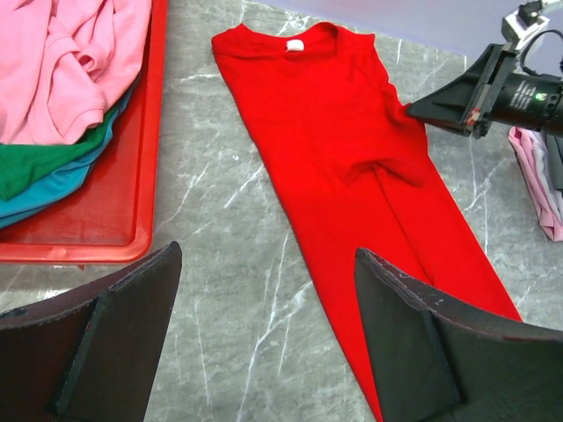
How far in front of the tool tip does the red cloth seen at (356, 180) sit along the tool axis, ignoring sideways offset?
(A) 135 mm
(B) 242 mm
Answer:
B
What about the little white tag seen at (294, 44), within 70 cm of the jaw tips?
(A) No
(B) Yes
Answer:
B
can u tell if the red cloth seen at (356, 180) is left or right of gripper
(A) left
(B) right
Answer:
B
